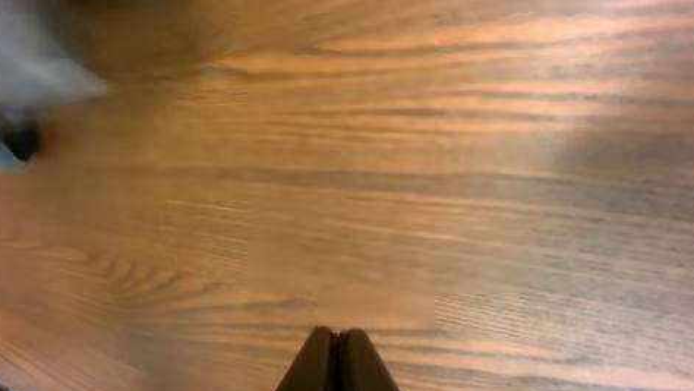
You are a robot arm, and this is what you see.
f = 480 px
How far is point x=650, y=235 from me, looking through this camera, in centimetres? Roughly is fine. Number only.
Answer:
20
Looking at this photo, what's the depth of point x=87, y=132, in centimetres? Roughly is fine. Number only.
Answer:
41
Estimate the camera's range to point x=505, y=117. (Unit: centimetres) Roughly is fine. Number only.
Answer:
22
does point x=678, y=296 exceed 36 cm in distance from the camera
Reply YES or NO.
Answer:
NO
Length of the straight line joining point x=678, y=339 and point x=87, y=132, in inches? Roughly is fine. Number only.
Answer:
17
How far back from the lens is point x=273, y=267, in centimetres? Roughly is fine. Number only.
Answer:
33
